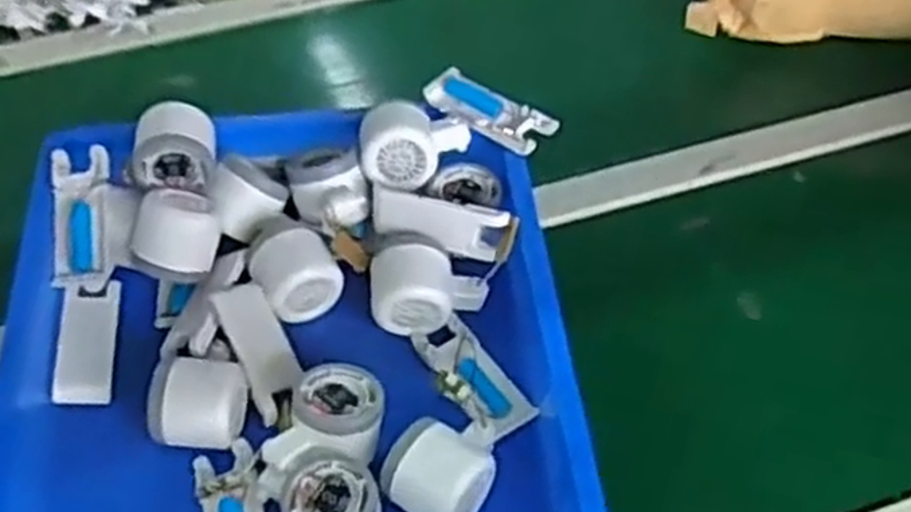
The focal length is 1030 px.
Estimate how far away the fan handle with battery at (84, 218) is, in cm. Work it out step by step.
Edges: (91, 145), (91, 291)
True span: about 10.9 cm
Apparent span = 291 - 145 = 146 px
Distance = focal length * true span / apparent span = 1030 * 10.9 / 146 = 76.9 cm
